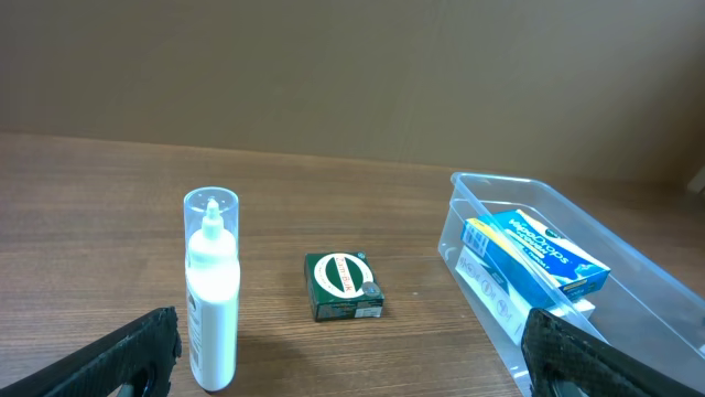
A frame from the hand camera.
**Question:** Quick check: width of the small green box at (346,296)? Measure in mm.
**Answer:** Approximately 63 millimeters.

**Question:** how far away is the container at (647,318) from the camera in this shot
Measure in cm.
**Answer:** The depth is 30.6 centimeters.

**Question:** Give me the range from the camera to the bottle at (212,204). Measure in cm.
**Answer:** Estimated at 20.1 centimeters.

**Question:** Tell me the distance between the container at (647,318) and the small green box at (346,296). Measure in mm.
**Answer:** Best guess: 261 millimeters.

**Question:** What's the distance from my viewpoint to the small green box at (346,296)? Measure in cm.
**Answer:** Roughly 31.4 centimeters from the viewpoint.

